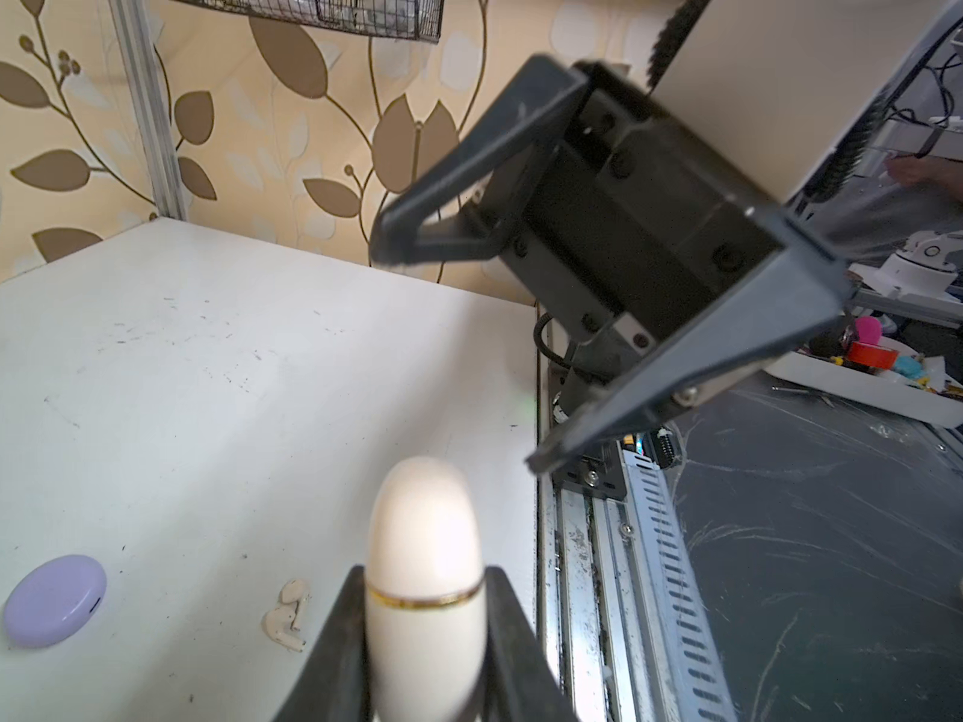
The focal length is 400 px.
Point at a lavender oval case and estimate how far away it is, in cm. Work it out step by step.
Position in the image: (53, 600)
Edge pixels: (33, 571), (76, 630)
Size in the image = sqrt((76 - 33)^2 + (630 - 571)^2) = 73 px
Actual size ≈ 4.8 cm
Distance = focal length * actual size / size in the image = 400 * 4.8 / 73 = 26.3 cm
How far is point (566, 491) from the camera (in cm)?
38.9
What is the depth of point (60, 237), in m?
0.613
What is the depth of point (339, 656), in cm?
6.6
